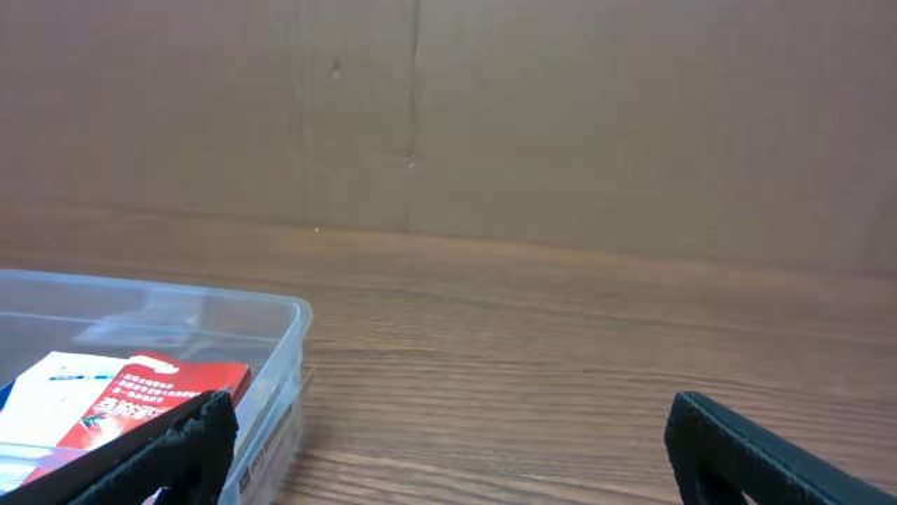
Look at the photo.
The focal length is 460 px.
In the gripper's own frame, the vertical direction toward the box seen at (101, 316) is down.
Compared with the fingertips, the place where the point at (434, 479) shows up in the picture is lower.
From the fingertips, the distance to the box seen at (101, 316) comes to 0.33 metres.
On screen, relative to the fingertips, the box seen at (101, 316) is higher.
